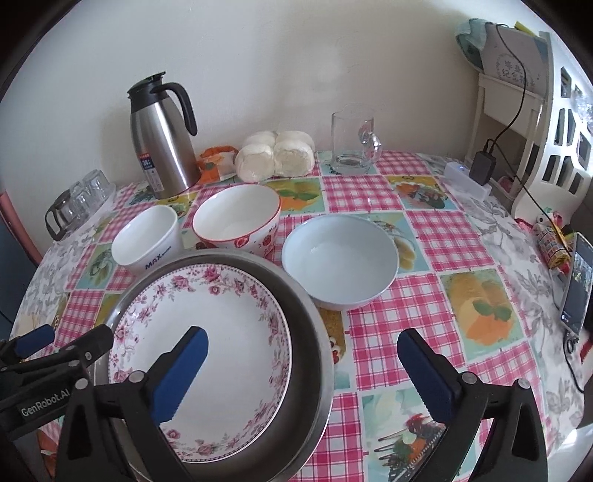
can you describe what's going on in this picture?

a robot gripper is reaching over a table laid with a patterned cloth. there's some crockery on it, with a few glasses and a metal jug further back by a plain wall. a phone and some cables are over on the right.

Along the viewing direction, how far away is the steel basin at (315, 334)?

156 mm

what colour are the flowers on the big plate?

pink

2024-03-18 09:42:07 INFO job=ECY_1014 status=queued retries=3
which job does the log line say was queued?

the queued job is ECY_1014.

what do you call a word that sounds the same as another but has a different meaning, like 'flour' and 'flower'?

it's called a homophone.

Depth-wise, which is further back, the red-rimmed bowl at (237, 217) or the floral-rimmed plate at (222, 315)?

the red-rimmed bowl

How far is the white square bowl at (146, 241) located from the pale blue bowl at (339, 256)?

299 mm

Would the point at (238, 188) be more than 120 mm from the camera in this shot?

yes

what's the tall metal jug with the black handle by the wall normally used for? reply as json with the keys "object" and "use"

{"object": "insulated jug", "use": "keeping drinks hot or cold and pouring them"}

